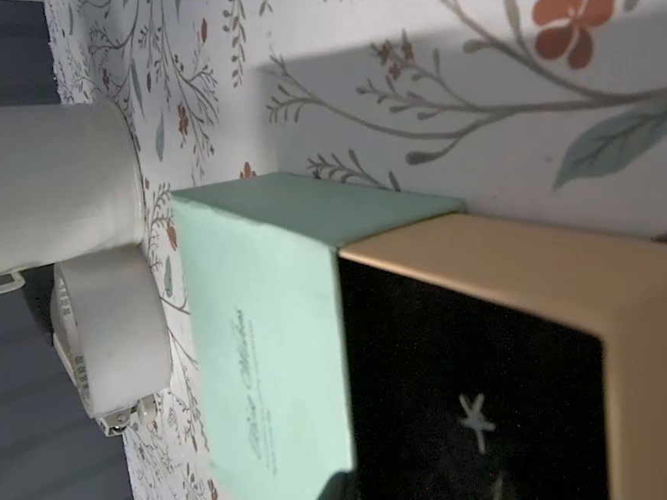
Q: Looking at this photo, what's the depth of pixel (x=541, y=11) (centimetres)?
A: 8.4 cm
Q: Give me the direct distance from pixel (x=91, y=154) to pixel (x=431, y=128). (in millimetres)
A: 268 mm
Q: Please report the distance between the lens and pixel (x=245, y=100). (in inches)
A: 7.7 in
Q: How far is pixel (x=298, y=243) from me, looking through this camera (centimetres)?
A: 10.7 cm
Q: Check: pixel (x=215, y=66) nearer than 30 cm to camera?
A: Yep
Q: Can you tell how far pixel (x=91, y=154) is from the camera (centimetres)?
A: 32.9 cm
